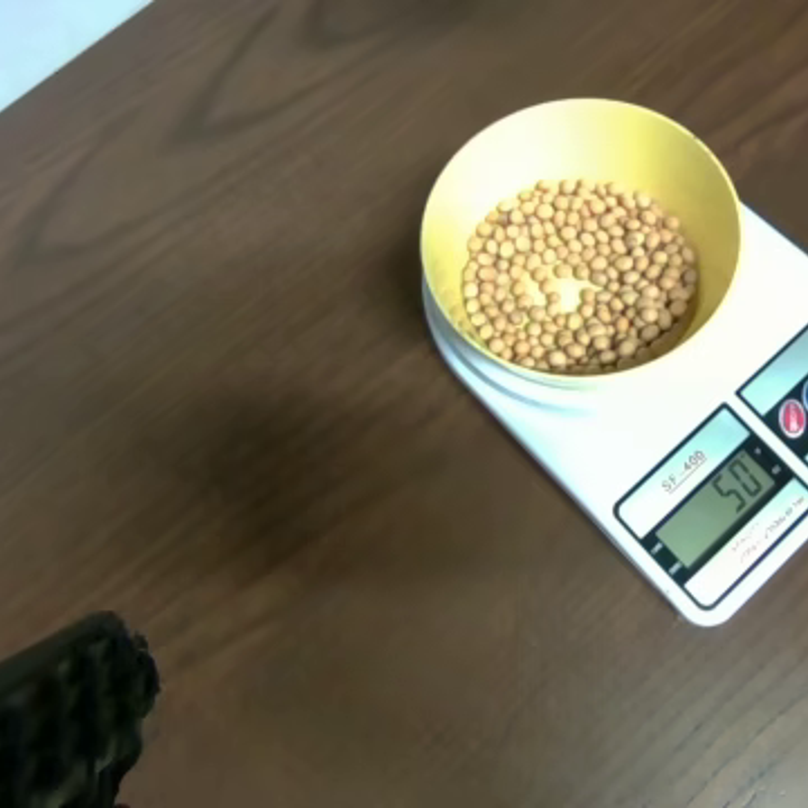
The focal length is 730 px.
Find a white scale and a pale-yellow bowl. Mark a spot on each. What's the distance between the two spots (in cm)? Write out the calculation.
White scale: at (710, 463), depth ≈ 30.0 cm
Pale-yellow bowl: at (582, 138), depth ≈ 30.9 cm
Gap in the image plane ≈ 14.7 cm
Depth gap = 30.9 − 30.0 = 0.9 cm
Straight-line distance = √(gap in the image plane² + depth gap²) = √(14.7² + 0.9²) = 14.7 cm
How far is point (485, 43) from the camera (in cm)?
41.6
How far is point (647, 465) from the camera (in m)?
0.30
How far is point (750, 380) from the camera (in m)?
0.31
